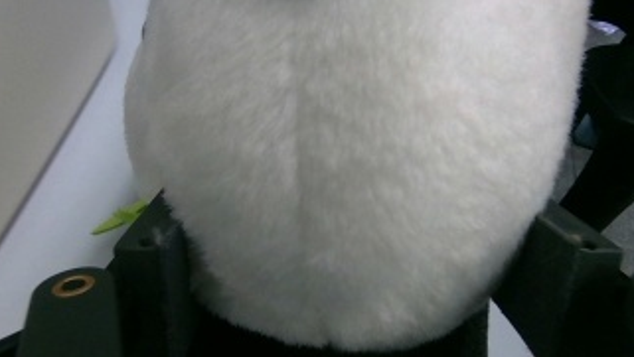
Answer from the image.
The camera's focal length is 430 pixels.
Seen from the camera, pixel (79, 0) lies at a depth of 241mm.
Of pixel (56, 16) and pixel (435, 328), the one nearer the lens is pixel (435, 328).
The camera depth at pixel (285, 308) is 79mm.
Pixel (295, 12) has a depth from the camera of 64mm.
In this image, the depth of pixel (103, 73) is roughly 300mm.
